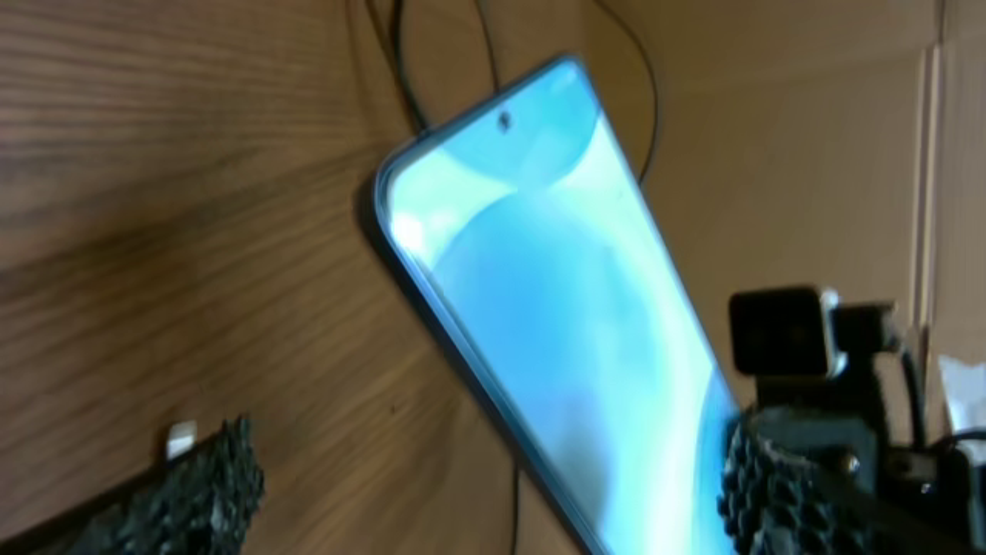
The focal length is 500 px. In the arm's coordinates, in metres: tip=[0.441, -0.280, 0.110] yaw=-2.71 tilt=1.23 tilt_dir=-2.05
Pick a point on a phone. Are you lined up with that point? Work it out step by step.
Phone: at (521, 151)
Spot straight below the gripper: (115, 417)
Error right in the image: about 0.000 m
Error up in the image: about 0.060 m
Image right, in the arm's axes = (cos(yaw), sin(yaw)) = (cos(-2.71), sin(-2.71)) = (-0.908, -0.418)
Image up, in the arm's axes = (-sin(yaw), cos(yaw)) = (0.418, -0.908)
Move = error right * image right + error up * image up = 0.000 * (-0.908, -0.418) + 0.060 * (0.418, -0.908) = (0.025, -0.054) m
New position = tip + move = (0.441, -0.280) + (0.025, -0.054) = (0.466, -0.334) m
Length of the move = sqrt(0.025^2 + (-0.054)^2) = 0.060 m
Lined up (within 0.02 m)? 0.060 >= 0.02, so no
